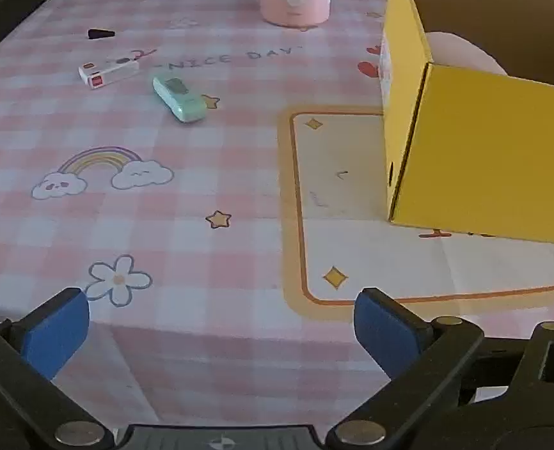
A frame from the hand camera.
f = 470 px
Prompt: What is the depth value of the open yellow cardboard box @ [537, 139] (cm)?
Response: Approx. 23.7 centimeters

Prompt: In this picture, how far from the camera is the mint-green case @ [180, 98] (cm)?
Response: Approx. 37.5 centimeters

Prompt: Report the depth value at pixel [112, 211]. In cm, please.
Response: Approx. 30.9 centimeters

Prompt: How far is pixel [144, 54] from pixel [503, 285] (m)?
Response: Approx. 0.409 meters

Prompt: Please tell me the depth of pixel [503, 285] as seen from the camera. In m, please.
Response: Approx. 0.279 meters

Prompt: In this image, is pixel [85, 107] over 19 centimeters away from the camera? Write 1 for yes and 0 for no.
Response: 1

